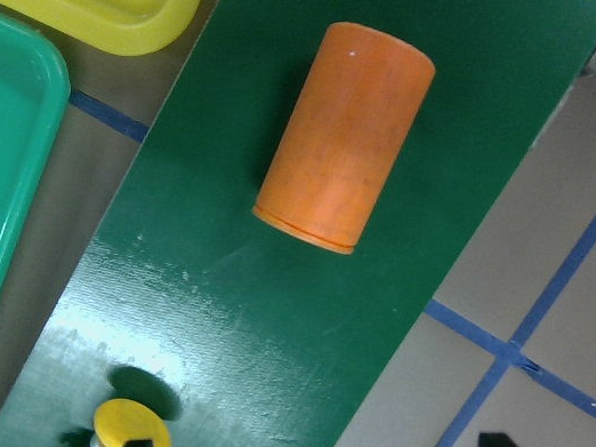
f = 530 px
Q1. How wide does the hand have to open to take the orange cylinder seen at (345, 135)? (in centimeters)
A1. about 4.6 centimeters

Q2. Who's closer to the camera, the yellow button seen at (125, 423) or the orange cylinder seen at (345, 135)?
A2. the orange cylinder

